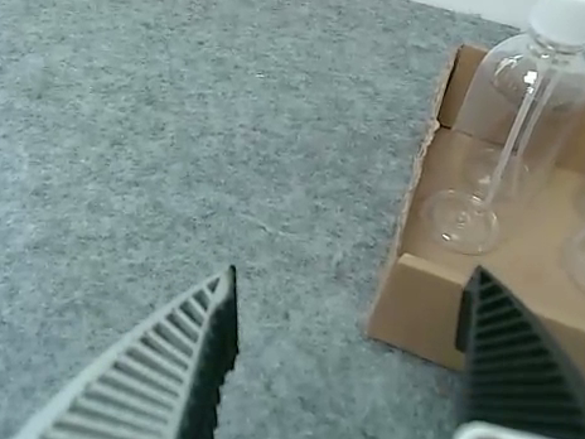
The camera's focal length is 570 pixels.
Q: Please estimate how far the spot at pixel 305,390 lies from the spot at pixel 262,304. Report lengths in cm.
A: around 3.9cm
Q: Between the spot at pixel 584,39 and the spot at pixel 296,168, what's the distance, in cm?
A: around 14.5cm
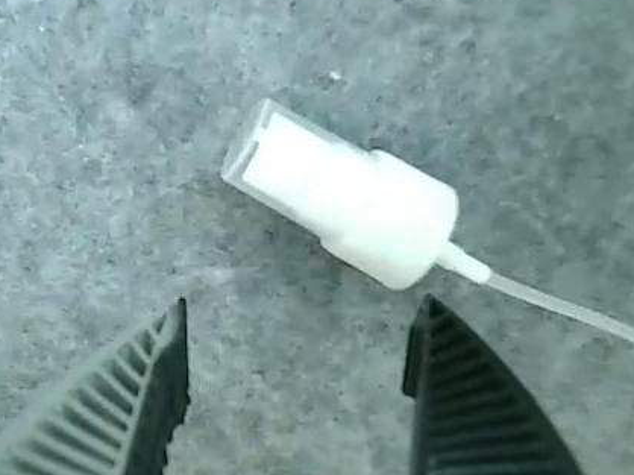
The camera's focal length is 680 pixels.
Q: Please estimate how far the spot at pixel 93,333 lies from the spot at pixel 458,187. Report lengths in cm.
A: around 9.1cm
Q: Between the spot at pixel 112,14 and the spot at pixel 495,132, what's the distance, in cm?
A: around 8.1cm
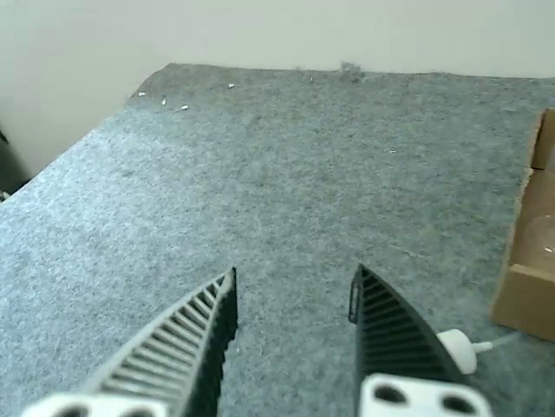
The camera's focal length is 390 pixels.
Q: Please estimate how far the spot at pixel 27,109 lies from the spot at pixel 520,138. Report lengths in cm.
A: around 99.1cm
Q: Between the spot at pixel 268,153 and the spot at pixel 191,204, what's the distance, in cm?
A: around 9.3cm
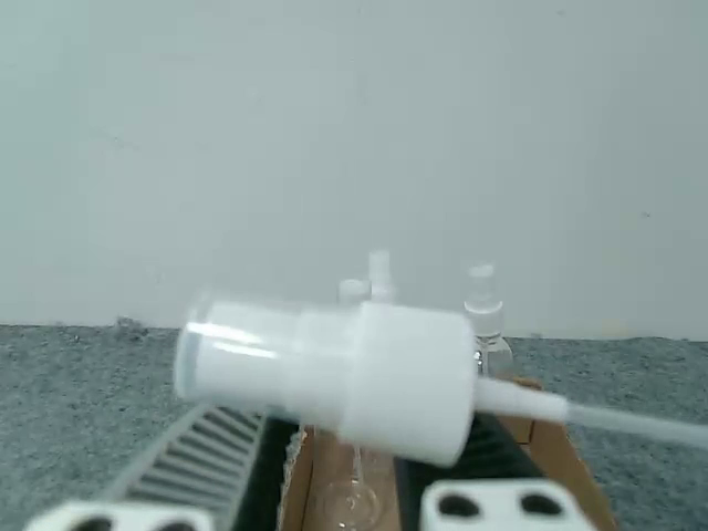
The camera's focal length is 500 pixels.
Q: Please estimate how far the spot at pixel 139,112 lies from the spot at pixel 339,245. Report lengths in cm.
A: around 21.1cm
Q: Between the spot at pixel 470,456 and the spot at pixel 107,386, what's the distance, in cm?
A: around 39.8cm
